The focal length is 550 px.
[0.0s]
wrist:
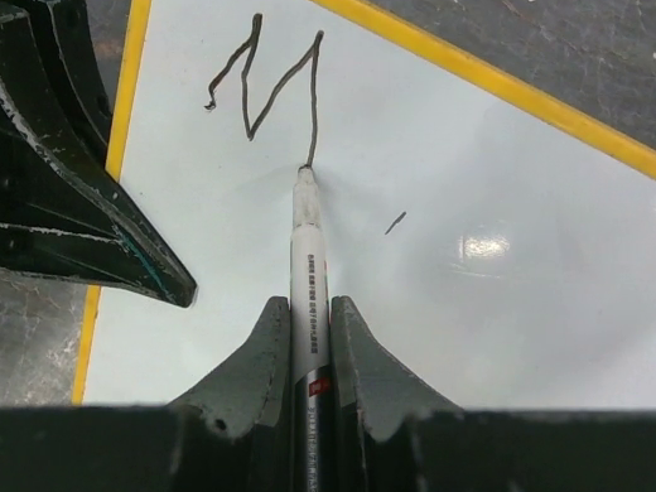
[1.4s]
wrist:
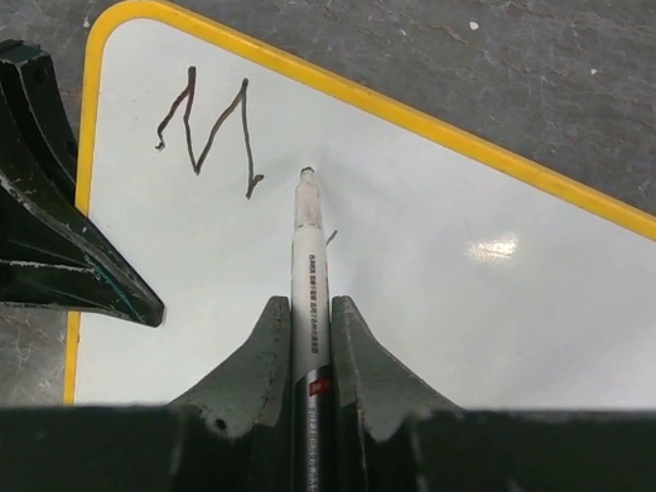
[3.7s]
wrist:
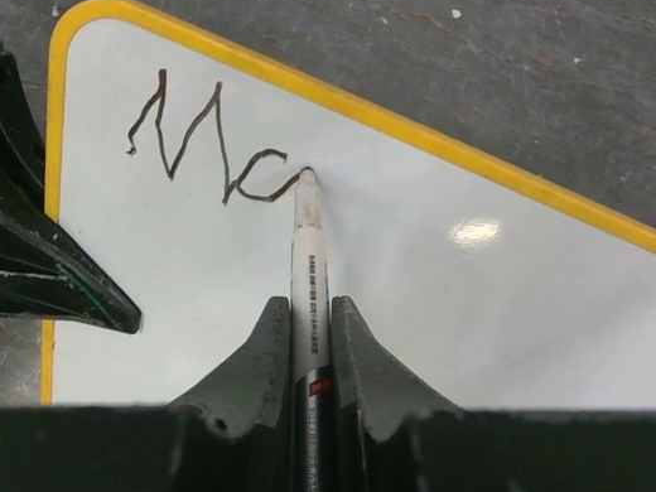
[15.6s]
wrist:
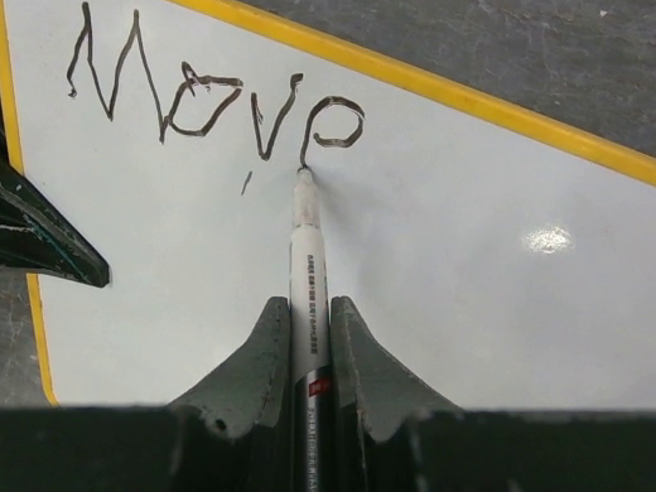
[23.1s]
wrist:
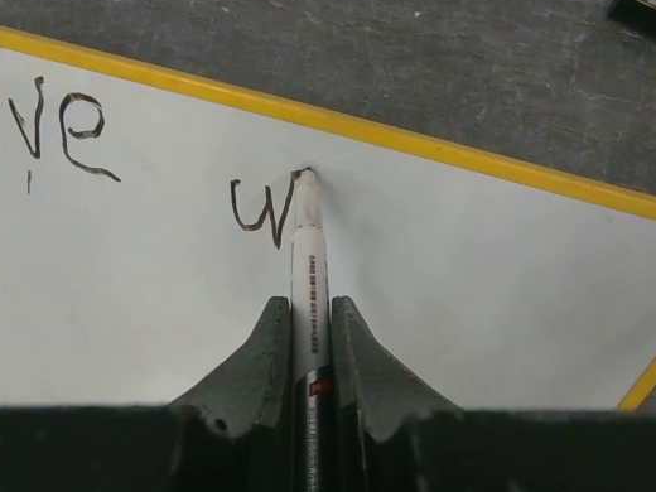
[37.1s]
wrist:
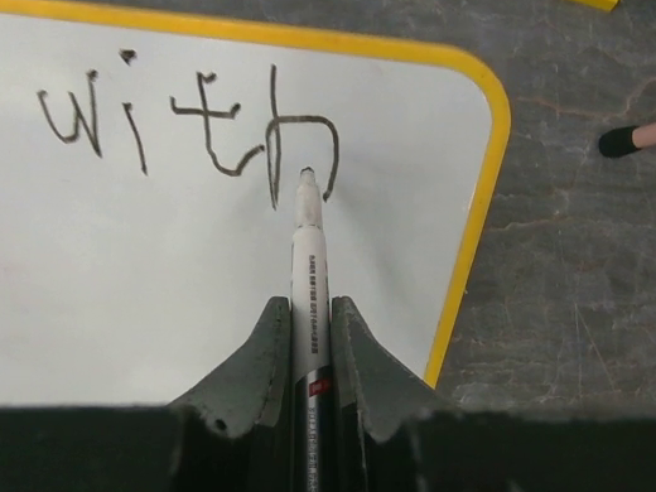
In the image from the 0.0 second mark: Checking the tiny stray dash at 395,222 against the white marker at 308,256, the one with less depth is the white marker.
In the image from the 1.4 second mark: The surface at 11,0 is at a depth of 39.0 cm.
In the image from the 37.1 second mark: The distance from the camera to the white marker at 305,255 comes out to 14.6 cm.
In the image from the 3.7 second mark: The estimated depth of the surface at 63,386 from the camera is 28.1 cm.
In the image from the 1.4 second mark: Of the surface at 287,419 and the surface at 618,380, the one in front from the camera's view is the surface at 287,419.
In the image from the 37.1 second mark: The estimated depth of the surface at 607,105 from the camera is 39.9 cm.
